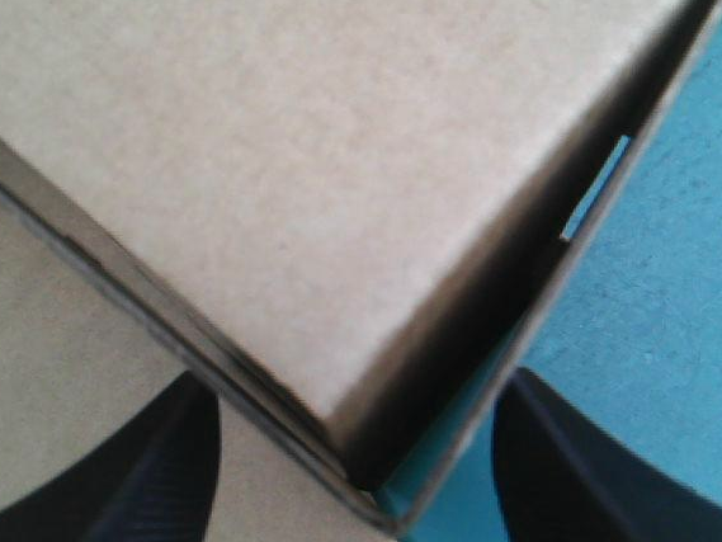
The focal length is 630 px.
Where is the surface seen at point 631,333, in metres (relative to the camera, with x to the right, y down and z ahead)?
(0.107, 0.025, 0.255)

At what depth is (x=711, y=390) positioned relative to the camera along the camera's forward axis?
247mm

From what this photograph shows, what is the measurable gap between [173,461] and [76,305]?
219 mm

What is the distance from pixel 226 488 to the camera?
0.261 m

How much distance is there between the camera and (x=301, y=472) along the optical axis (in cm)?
25.9

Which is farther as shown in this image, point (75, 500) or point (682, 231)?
point (682, 231)

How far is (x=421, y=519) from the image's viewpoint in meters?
0.246

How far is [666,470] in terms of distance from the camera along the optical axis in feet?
0.796

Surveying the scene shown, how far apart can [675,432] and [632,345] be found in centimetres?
3.5

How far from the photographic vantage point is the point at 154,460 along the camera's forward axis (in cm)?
8.8

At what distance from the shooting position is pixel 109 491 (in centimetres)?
7.9

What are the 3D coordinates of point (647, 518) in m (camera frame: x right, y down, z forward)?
(0.032, 0.028, 0.073)

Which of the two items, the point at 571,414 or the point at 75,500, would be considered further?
the point at 571,414

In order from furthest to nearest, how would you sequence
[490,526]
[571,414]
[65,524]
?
[490,526] > [571,414] > [65,524]

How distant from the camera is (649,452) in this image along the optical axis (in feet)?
0.803

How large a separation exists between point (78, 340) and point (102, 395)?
28 millimetres

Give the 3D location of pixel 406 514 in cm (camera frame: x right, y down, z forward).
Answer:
(1.7, 9.3, 24.6)

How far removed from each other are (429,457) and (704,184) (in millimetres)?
159

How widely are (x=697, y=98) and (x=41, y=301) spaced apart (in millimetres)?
307

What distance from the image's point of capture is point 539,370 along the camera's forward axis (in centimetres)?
25.7

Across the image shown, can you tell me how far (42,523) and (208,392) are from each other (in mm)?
41

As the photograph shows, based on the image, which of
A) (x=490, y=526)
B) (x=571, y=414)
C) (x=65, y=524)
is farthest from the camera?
(x=490, y=526)

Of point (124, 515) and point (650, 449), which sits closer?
point (124, 515)
